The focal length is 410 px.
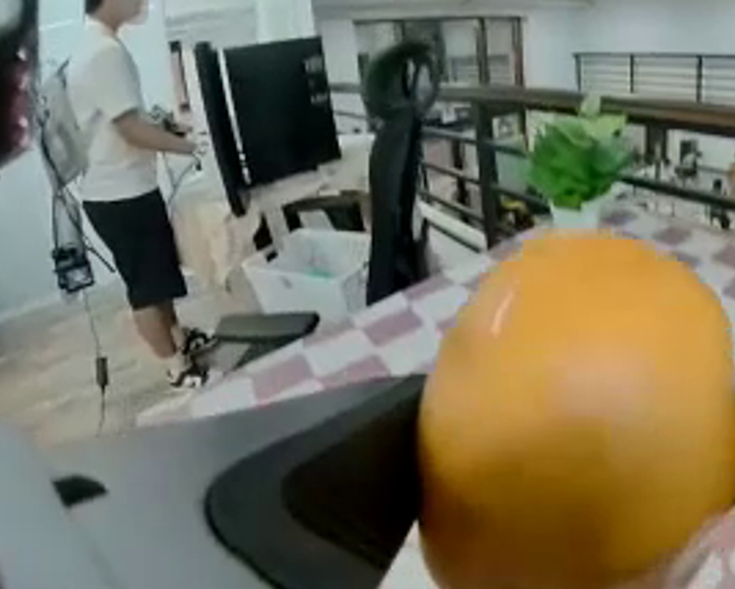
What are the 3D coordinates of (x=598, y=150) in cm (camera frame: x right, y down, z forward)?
(34.3, -21.9, 54.5)

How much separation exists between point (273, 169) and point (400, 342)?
111.0 cm

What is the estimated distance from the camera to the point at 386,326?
0.68m

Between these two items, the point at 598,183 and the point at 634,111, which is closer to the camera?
the point at 598,183

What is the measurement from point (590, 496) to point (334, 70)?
7297mm

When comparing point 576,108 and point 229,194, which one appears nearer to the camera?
point 576,108

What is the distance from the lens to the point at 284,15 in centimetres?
297.7

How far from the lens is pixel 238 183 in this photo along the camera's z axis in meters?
1.24

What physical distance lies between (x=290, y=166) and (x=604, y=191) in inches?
47.65

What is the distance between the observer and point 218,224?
152.9 cm

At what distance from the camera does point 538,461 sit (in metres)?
0.07

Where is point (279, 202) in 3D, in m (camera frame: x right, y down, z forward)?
(-0.294, -0.286, 1.436)

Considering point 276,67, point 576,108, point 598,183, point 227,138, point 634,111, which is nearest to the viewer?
point 598,183

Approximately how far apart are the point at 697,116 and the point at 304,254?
1.20 meters

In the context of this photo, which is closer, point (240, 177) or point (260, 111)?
point (240, 177)

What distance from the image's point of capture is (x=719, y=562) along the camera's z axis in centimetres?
25.1

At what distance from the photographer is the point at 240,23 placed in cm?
355.1

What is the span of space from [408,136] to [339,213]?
67.2 cm

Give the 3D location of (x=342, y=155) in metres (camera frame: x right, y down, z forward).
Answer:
(-0.119, -0.528, 1.656)

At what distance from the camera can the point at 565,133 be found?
0.58 metres

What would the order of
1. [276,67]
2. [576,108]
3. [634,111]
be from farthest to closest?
[276,67], [576,108], [634,111]

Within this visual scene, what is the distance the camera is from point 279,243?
135.4 cm

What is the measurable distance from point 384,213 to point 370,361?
1.242 ft
